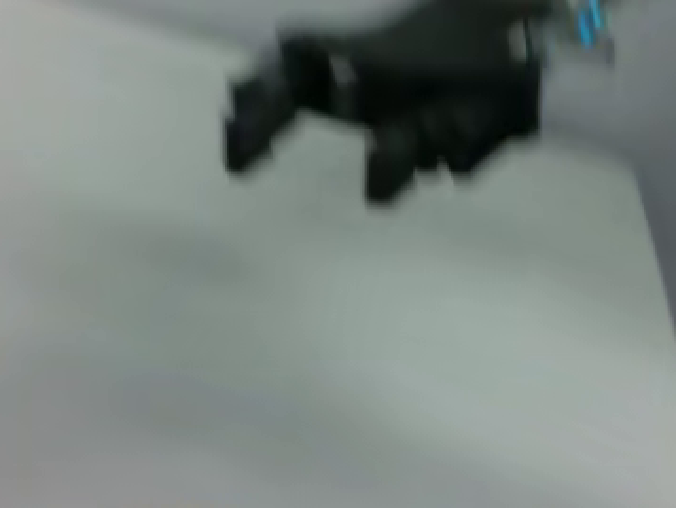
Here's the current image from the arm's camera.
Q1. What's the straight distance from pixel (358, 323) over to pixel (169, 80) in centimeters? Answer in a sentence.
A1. distance from pixel (358, 323) to pixel (169, 80) is roughly 28.3cm

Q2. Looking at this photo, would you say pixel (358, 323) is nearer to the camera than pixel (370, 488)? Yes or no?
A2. no

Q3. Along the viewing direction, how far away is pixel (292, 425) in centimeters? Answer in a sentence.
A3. The camera sees pixel (292, 425) at a depth of 50.2cm.

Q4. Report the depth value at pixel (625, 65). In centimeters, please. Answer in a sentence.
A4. From where the picture was taken, pixel (625, 65) is about 86.9cm away.

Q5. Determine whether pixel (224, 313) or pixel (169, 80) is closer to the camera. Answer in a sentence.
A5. Of the two, pixel (224, 313) and pixel (169, 80), the one nearest the camera is pixel (224, 313).

